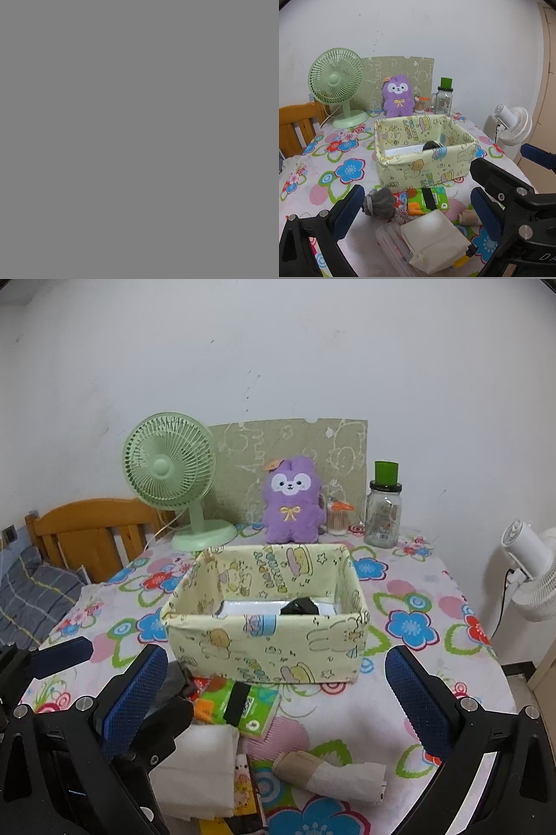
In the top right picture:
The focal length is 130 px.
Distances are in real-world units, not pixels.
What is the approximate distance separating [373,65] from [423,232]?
2.210ft

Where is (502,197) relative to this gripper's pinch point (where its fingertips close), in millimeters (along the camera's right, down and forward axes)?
(51, -12, -69)

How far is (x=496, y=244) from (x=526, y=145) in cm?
18.2

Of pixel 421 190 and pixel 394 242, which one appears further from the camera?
pixel 421 190

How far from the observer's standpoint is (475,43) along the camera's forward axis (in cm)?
56.7

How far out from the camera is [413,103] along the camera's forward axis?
0.59 meters

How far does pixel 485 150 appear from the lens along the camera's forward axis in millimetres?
399

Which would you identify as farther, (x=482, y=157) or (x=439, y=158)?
(x=482, y=157)

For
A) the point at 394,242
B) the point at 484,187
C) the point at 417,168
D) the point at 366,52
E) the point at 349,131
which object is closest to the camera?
the point at 484,187

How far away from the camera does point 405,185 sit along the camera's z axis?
0.765 ft

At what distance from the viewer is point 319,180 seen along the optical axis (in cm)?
24.7

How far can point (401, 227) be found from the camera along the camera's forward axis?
157 mm

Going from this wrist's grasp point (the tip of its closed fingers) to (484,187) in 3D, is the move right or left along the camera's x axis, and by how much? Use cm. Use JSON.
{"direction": "right", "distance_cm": 5.0}

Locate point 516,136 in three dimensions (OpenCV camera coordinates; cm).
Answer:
(59.5, -2.8, 62.7)

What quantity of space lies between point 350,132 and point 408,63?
434 mm

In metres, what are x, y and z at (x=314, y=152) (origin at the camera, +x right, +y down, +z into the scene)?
(-0.347, 0.037, 0.341)

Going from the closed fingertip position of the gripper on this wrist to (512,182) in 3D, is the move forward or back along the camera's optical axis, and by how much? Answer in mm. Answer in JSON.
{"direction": "back", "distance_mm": 67}

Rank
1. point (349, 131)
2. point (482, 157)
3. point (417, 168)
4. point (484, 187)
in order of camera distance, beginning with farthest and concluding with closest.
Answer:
point (349, 131) → point (482, 157) → point (417, 168) → point (484, 187)

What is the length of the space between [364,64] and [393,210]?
0.64m

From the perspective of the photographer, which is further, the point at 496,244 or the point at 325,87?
the point at 325,87

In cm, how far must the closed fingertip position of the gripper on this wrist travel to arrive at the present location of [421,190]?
11.6

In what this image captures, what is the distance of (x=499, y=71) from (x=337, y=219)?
1.01 m

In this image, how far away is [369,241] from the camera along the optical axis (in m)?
0.15

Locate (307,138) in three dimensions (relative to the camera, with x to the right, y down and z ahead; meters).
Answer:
(-0.673, -0.019, 0.595)

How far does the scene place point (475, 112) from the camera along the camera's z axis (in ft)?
2.65

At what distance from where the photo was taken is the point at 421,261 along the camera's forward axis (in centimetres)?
10.4

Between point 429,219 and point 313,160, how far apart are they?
0.38 meters
